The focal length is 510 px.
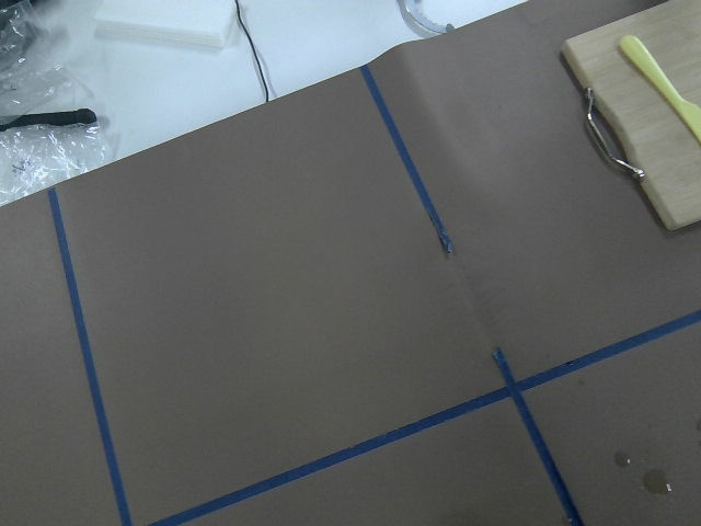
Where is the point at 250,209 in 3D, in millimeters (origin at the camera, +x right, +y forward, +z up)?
(-112, 569, 63)

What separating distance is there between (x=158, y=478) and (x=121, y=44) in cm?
62.9

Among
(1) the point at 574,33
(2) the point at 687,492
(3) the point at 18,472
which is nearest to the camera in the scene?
(2) the point at 687,492

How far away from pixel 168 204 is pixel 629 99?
516 millimetres

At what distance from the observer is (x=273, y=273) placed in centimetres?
54.8

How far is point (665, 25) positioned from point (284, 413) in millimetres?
585

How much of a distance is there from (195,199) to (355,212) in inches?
7.22

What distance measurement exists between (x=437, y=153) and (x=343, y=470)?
1.131ft

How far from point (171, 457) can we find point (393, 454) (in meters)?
0.222

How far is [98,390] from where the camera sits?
535mm

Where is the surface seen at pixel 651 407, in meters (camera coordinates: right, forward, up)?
(0.281, 0.476, -0.132)

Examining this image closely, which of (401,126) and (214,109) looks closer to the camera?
(401,126)

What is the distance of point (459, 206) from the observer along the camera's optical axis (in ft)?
1.789

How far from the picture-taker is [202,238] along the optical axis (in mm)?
566

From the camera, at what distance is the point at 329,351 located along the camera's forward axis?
1.707 ft

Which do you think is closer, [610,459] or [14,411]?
[610,459]

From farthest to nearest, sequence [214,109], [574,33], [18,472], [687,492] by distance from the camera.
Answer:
[214,109]
[574,33]
[18,472]
[687,492]

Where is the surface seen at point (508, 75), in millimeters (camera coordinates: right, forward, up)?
(179, 578, 217)

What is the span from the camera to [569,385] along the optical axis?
48.8cm

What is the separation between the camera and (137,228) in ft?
1.892

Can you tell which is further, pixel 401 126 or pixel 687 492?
pixel 401 126

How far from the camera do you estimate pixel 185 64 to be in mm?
749

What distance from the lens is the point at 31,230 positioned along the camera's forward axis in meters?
0.590
